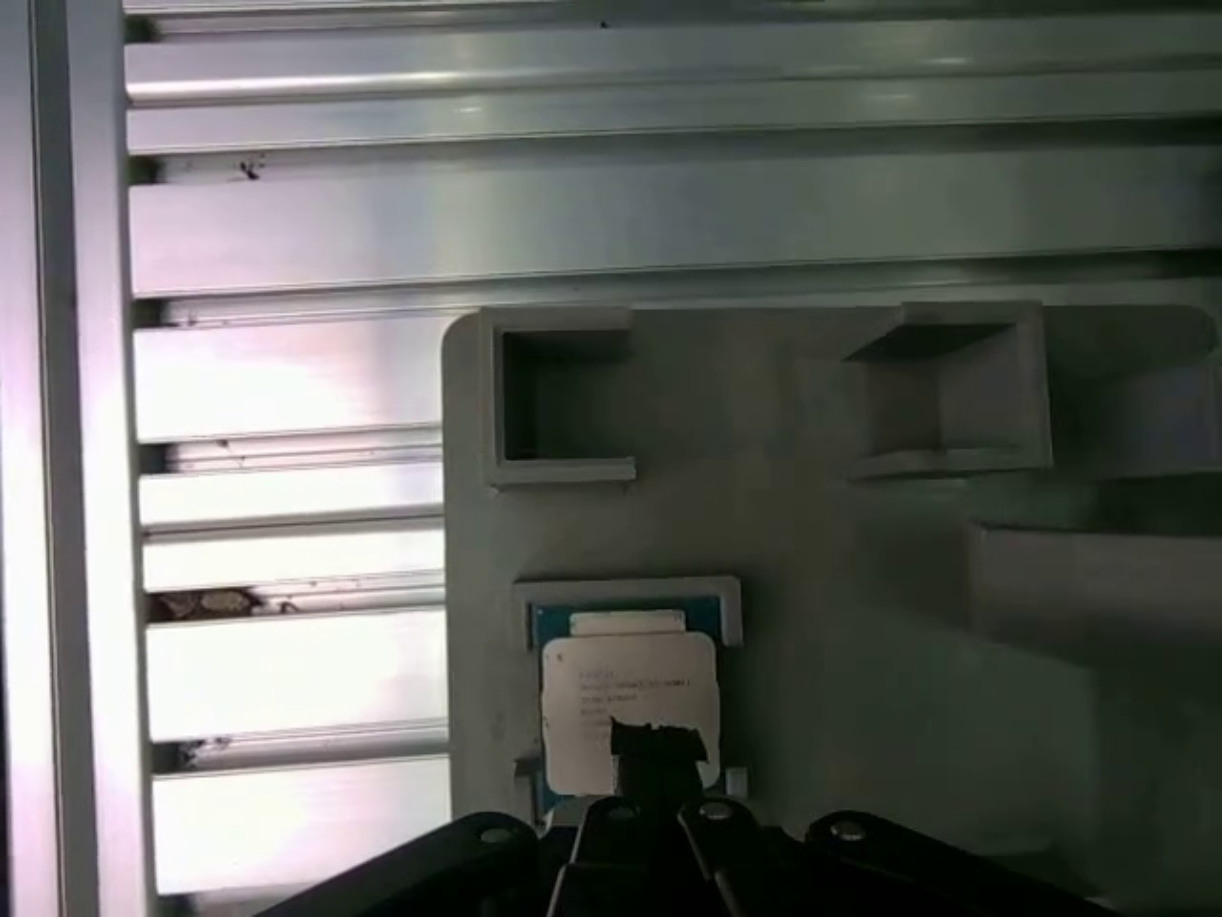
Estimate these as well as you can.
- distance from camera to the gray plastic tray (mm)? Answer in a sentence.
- The camera's distance to the gray plastic tray comes out to 202 mm.
